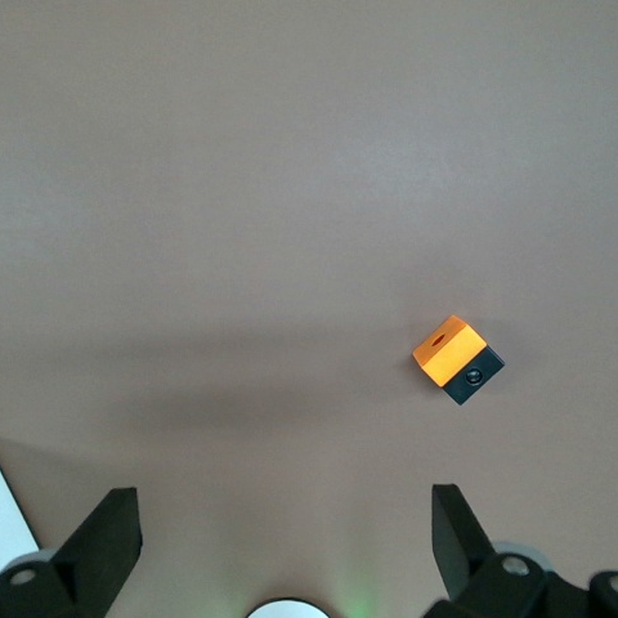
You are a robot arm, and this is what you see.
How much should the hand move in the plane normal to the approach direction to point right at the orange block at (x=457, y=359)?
Right 171 mm, down 41 mm
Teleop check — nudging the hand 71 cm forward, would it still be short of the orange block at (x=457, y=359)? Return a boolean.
False
